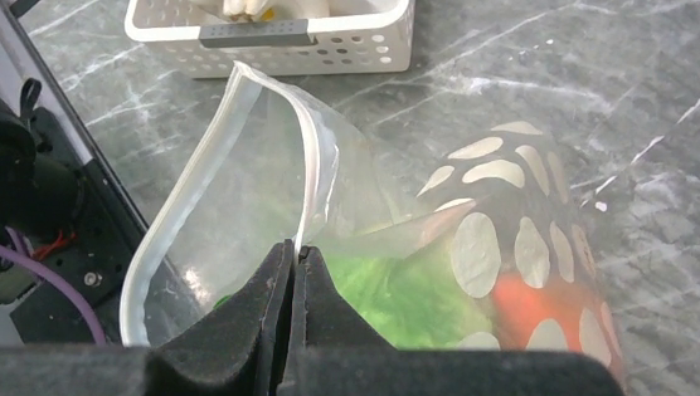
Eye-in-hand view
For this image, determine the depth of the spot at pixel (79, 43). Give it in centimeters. around 51.1 centimeters
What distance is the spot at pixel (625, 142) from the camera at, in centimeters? around 37.0 centimeters
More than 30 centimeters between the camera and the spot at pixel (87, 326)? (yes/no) yes
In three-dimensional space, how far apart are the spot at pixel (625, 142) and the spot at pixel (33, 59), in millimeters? around 524 millimeters
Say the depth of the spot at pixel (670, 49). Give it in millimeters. around 383 millimeters
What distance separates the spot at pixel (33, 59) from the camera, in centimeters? around 51.5 centimeters
